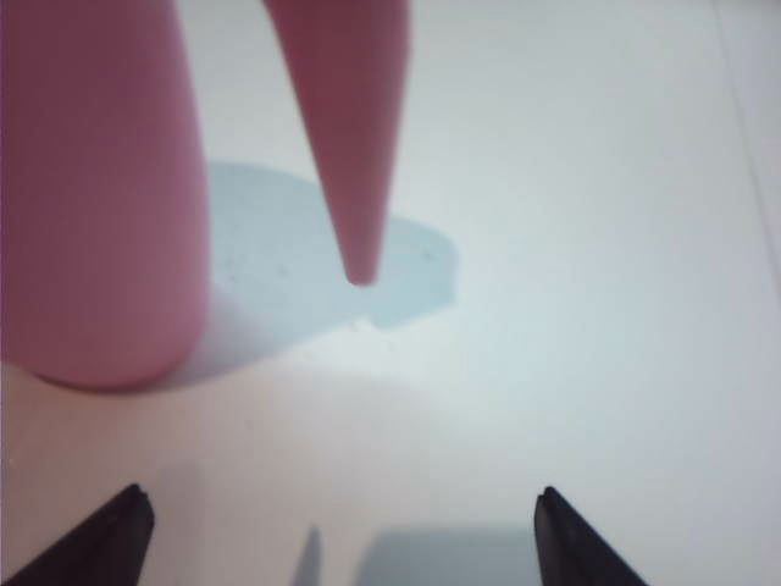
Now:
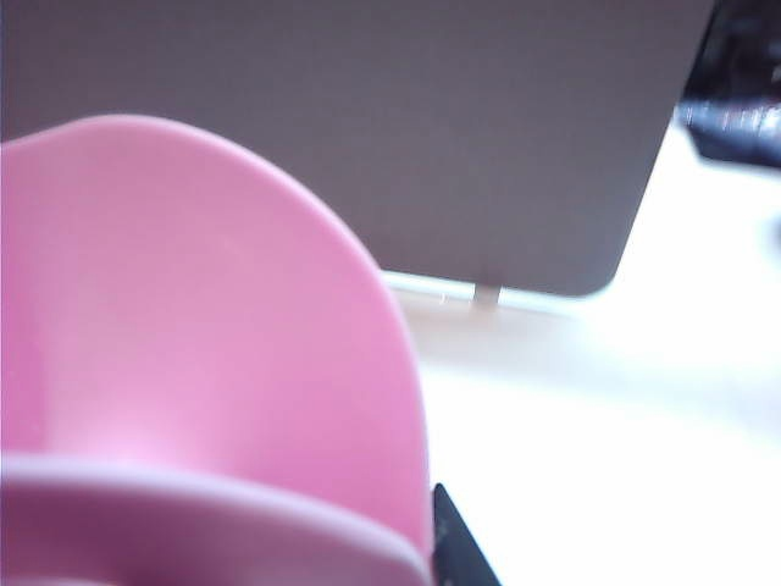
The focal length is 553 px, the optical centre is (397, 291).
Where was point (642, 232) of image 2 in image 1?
out of view
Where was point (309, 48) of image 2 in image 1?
out of view
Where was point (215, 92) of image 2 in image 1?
out of view
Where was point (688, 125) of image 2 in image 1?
out of view
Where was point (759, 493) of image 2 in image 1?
[720, 36]
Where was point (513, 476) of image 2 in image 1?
[488, 29]
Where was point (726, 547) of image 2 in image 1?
[679, 68]
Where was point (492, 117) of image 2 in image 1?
out of view
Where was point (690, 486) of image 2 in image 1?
[655, 32]
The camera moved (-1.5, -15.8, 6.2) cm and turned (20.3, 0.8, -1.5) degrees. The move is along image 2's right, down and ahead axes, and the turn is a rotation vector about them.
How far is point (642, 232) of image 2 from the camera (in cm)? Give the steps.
In image 1: out of view, so can't triangulate
Estimated depth ≈ 64.5 cm
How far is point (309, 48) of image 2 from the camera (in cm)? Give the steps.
In image 1: out of view, so can't triangulate
Estimated depth ≈ 40.0 cm
